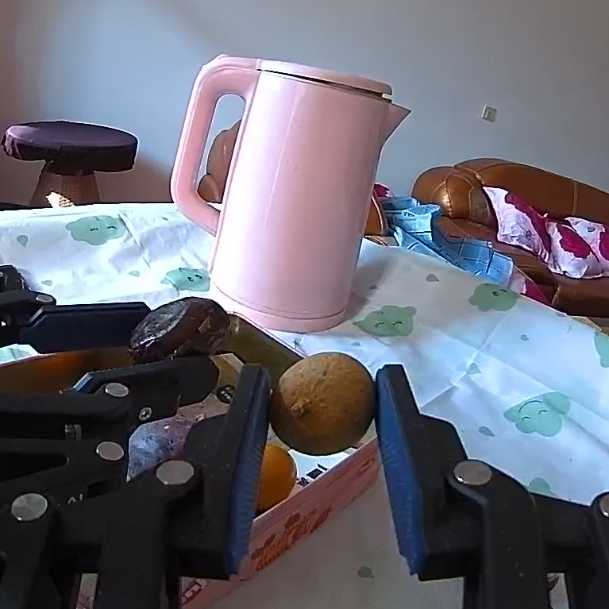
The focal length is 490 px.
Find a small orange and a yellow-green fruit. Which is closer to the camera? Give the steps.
Small orange: at (279, 475), depth ≈ 22.7 cm
Yellow-green fruit: at (322, 402), depth ≈ 10.9 cm
Comparison: 10.9 < 22.7
Closer: yellow-green fruit
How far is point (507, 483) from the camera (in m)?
0.07
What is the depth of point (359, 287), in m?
0.52
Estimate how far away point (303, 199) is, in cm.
40.8
